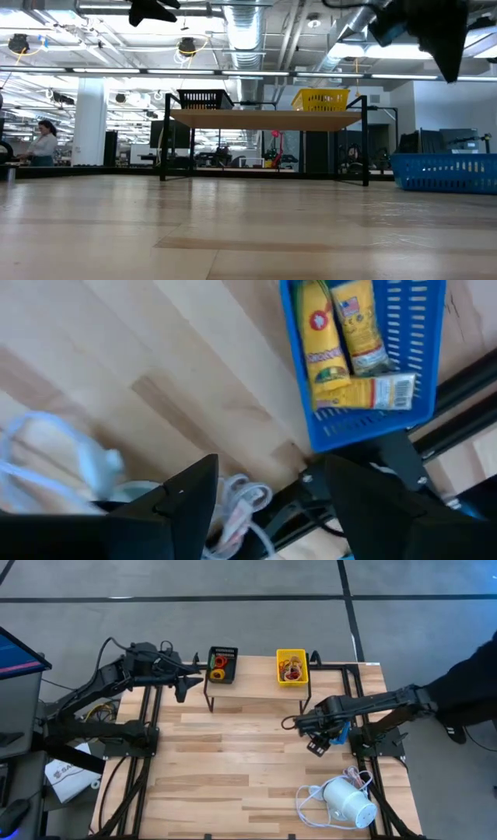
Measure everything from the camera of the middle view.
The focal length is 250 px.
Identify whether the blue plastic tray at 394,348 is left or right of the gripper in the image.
right
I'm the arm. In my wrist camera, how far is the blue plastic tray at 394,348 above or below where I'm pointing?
0.037 m up
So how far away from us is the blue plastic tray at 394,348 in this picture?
about 0.232 m
